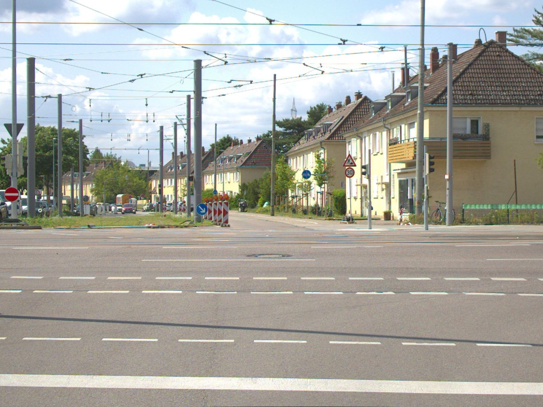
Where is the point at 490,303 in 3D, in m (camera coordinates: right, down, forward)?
(2.74, 1.24, 14.47)

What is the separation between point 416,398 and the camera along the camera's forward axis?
842 cm

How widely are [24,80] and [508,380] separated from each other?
42617mm

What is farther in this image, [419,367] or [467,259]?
[467,259]

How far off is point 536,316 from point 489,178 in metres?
50.6

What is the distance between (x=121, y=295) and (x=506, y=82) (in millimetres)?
51921

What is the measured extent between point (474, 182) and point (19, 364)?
54.9 m

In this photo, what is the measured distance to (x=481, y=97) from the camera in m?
63.1

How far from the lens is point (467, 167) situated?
6286cm

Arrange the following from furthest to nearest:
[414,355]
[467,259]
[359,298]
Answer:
1. [467,259]
2. [359,298]
3. [414,355]

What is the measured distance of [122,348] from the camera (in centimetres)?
1058

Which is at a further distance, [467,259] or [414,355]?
[467,259]

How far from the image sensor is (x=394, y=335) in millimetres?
11612

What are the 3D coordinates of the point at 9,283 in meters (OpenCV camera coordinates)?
(-3.63, 1.10, 16.20)

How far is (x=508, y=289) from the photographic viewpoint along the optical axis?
16.1 metres

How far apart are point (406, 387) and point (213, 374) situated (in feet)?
5.01

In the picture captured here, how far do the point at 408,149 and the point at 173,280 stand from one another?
49817mm

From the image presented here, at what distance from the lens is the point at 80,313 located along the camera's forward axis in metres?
13.0

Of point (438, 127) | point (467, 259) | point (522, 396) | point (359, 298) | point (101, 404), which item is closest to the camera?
point (101, 404)

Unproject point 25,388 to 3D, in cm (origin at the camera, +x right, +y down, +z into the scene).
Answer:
(-181, 135, 859)

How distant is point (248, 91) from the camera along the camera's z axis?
170 ft

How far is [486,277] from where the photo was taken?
57.5 feet

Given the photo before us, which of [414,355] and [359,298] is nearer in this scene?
[414,355]
